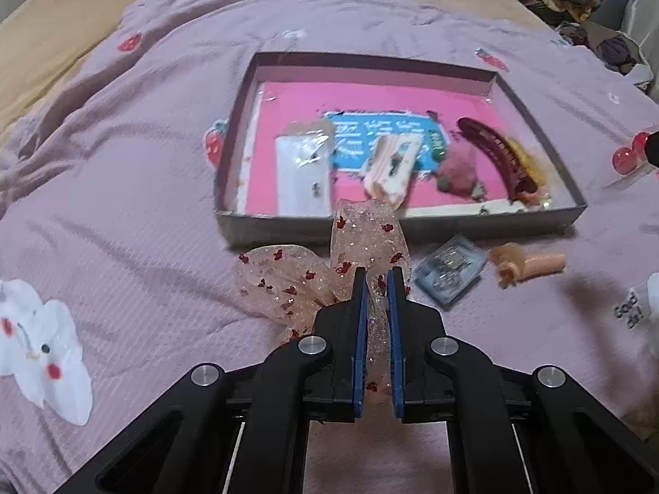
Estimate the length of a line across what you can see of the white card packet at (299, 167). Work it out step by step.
Actual size ≈ 4.3 cm
Edges: (276, 167), (332, 167)
Size in the image = 332 − 276 = 56 px
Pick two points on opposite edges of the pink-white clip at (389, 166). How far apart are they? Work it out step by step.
Actual size ≈ 3.5 cm
Edges: (369, 160), (412, 173)
Size in the image = √((412 − 369)² + (173 − 160)²) = 45 px
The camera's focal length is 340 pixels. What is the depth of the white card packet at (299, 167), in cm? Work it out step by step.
Depth = focal length × actual size / size in the image = 340 × 4.3 / 56 = 26.1 cm
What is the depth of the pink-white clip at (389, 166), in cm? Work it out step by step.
Depth = focal length × actual size / size in the image = 340 × 3.5 / 45 = 26.4 cm
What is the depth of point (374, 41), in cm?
46.3
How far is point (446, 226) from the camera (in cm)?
24.2
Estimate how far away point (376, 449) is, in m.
0.158
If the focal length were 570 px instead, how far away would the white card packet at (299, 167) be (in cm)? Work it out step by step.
Depth = focal length × actual size / size in the image = 570 × 4.3 / 56 = 43.8 cm
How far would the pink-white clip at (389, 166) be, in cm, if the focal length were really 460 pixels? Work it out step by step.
Depth = focal length × actual size / size in the image = 460 × 3.5 / 45 = 35.8 cm
